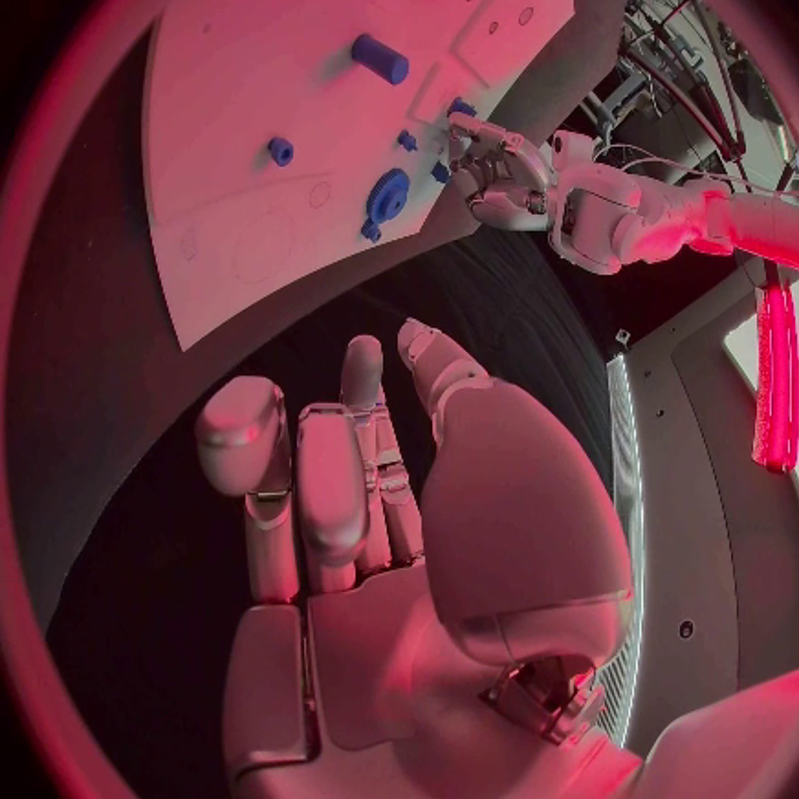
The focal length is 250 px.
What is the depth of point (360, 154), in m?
0.170
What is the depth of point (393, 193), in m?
0.232
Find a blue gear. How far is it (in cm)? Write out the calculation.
Location: (389, 197)
Edge pixels: (374, 220), (403, 173)
Span in the image = sqrt((403 - 374)^2 + (220 - 173)^2) = 55 px
Real span: about 5.5 cm
Distance from the camera = focal length * real span / span in the image = 250 * 5.5 / 55 = 25.0 cm
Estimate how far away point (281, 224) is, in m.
0.162
